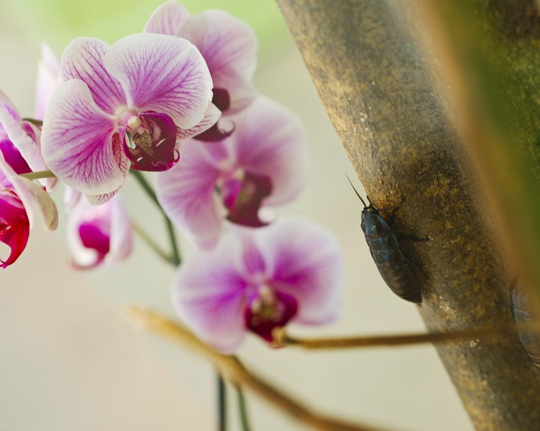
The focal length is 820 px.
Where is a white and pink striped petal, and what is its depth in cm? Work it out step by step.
Position in the image: (82, 141)
Edge pixels: (60, 86), (103, 193)
Size in pixels = √((103 - 60)² + (193 - 86)²) = 115 px
Physical size ≈ 4.9 cm
Distance from the camera = focal length · physical size / size in pixels = 820 · 4.9 / 115 = 34.9 cm
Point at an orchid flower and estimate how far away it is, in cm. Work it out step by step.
Position in the image: (122, 109)
Edge pixels: (53, 171), (192, 44)
Size in pixels = √((192 - 53)² + (171 - 44)²) = 188 px
Physical size ≈ 8.0 cm
Distance from the camera = focal length · physical size / size in pixels = 820 · 8.0 / 188 = 34.9 cm
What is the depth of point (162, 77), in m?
0.353
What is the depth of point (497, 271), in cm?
34.5
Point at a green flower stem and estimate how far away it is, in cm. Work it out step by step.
Position in the image: (168, 224)
Edge pixels: (134, 169), (179, 264)
Size in pixels = √((179 - 134)² + (264 - 169)²) = 105 px
Physical size ≈ 6.2 cm
Distance from the camera = focal length · physical size / size in pixels = 820 · 6.2 / 105 = 48.4 cm
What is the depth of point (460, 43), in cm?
24.8
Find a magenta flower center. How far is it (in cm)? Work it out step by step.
Position in the image: (151, 142)
Edge pixels: (146, 112), (156, 171)
Size in pixels = √((156 - 146)² + (171 - 112)²) = 60 px
Physical size ≈ 2.6 cm
Distance from the camera = focal length · physical size / size in pixels = 820 · 2.6 / 60 = 35.5 cm
